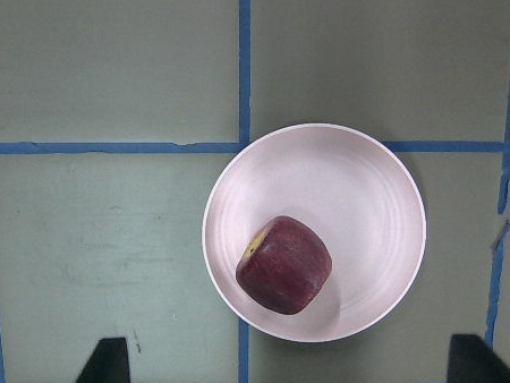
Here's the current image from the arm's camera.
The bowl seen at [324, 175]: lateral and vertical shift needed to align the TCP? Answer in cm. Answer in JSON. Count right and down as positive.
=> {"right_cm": 4.9, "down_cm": -1.3}
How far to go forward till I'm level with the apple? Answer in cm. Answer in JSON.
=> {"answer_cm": 25.2}
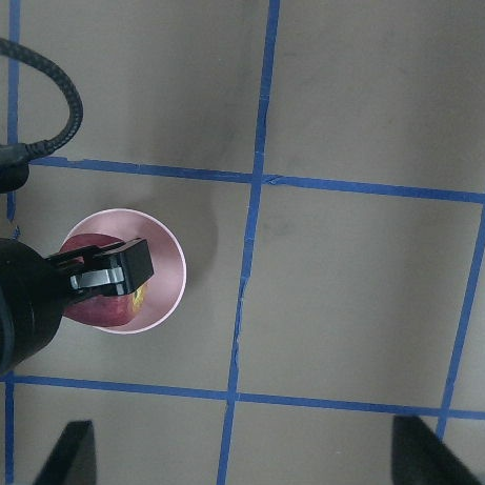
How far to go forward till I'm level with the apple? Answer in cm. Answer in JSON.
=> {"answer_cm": 21.4}
